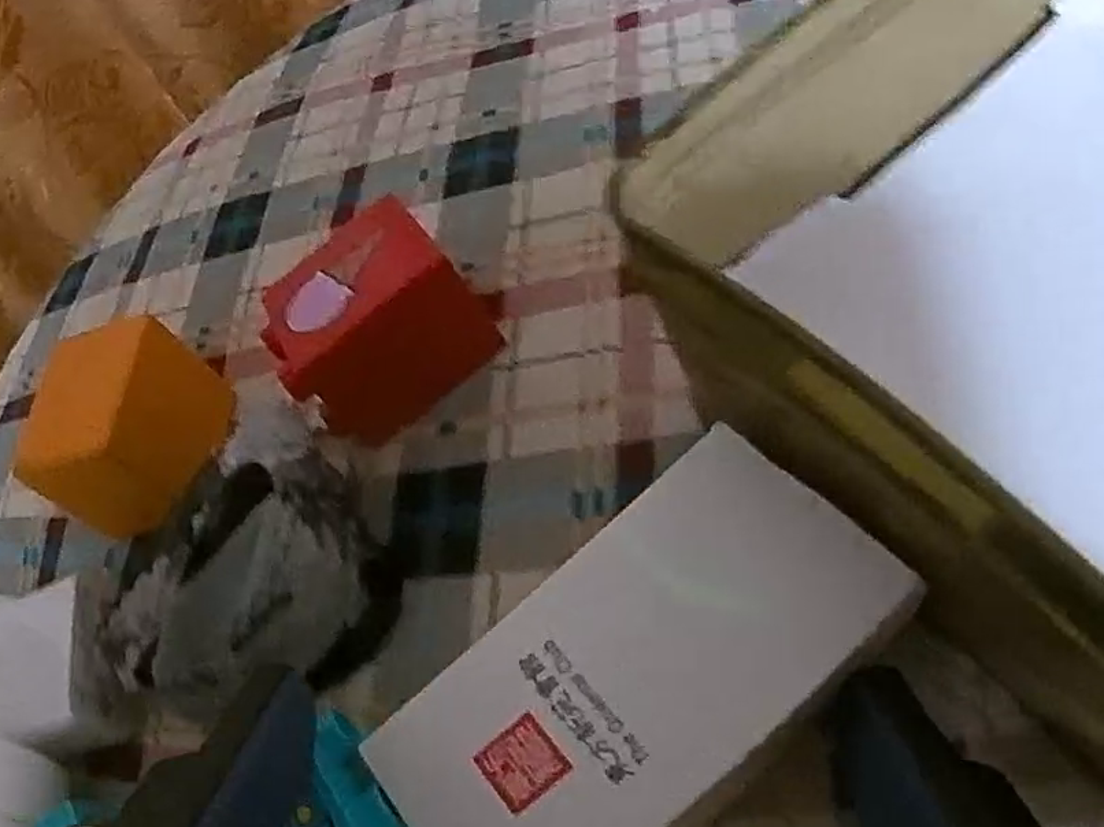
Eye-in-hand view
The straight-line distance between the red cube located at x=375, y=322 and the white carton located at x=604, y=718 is 9.3cm.
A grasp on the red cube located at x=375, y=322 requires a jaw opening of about 4.2cm.
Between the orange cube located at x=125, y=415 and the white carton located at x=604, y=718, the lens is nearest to the white carton.
